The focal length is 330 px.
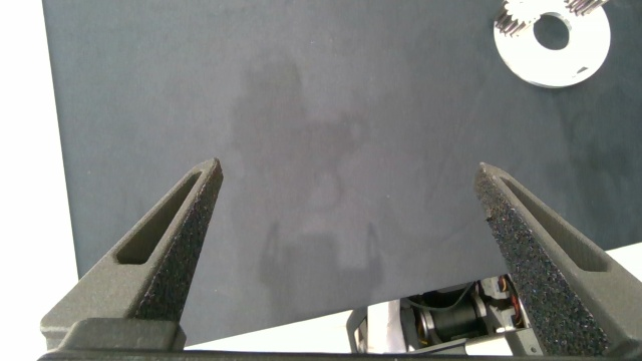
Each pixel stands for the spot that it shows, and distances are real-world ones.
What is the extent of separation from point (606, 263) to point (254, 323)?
0.32 m

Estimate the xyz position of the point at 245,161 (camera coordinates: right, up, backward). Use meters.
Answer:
(-0.083, 0.020, -0.358)

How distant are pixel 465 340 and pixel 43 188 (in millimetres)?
507

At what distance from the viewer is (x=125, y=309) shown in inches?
2.59

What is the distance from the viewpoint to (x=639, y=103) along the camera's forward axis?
0.39m

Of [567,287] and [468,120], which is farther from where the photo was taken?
[468,120]

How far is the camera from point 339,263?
35.1 cm

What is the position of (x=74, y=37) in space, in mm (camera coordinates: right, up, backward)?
(-278, 161, -364)

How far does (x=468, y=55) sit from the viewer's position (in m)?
0.38

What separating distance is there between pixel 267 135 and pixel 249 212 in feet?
0.28

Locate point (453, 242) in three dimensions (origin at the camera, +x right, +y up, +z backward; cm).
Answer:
(14.7, -6.8, -35.9)

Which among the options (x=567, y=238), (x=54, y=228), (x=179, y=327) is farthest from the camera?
(x=54, y=228)

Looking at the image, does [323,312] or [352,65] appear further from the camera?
[352,65]

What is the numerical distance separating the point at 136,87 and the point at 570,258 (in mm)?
405

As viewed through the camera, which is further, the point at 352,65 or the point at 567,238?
the point at 352,65

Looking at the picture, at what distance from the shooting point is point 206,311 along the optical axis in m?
0.34

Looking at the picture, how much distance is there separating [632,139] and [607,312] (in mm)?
444

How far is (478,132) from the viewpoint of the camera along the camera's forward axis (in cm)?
37.4

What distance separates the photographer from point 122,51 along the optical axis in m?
0.36

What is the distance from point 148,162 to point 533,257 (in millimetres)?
362

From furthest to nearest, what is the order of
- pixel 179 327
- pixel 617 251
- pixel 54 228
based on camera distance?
pixel 617 251 > pixel 54 228 > pixel 179 327

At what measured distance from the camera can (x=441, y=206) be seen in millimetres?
362

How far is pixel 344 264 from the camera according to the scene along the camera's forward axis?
13.83 inches
